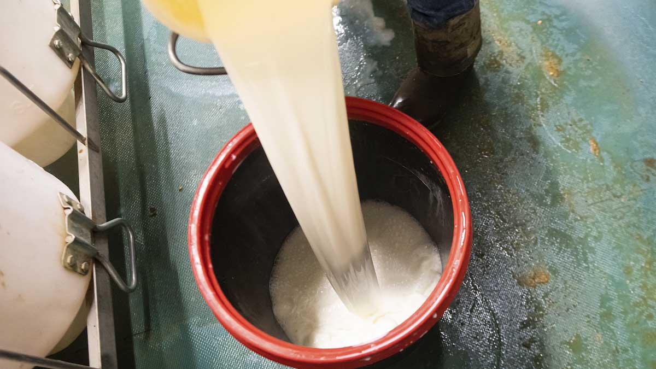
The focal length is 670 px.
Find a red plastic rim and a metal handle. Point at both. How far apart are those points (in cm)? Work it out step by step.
Red plastic rim: pixel (341, 353), depth: about 77.0 cm
Metal handle: pixel (130, 255), depth: about 103.8 cm
Difference in the image plane: about 33.1 cm
Depth difference = 103.8 - 77.0 = 26.8 cm
Total distance = sqrt(difference in the image plane^2 + depth difference^2) = sqrt(33.1^2 + 26.8^2) = 42.6 cm
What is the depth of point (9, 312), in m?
0.828
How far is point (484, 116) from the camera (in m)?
1.183
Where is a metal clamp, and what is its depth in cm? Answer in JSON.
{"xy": [85, 244], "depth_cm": 95.9}
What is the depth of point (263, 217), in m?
1.028
